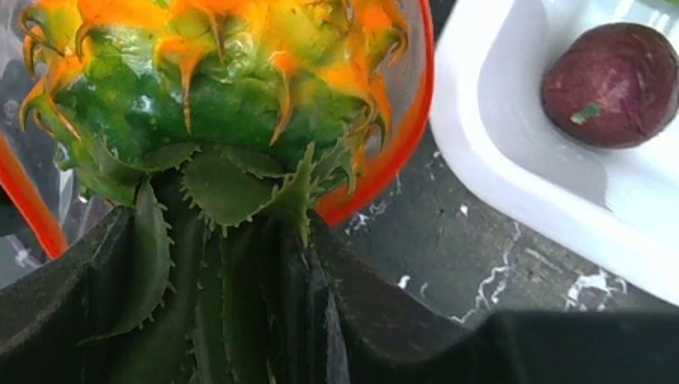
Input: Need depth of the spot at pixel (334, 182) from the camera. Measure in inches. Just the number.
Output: 5.6
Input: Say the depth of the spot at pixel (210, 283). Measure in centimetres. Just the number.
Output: 11.3
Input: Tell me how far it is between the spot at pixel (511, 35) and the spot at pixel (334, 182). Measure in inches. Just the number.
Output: 4.9
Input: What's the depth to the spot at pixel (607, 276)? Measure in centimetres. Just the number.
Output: 35.9
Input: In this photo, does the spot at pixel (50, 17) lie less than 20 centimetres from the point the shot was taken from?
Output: yes
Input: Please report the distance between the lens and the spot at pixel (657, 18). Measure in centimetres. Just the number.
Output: 33.2
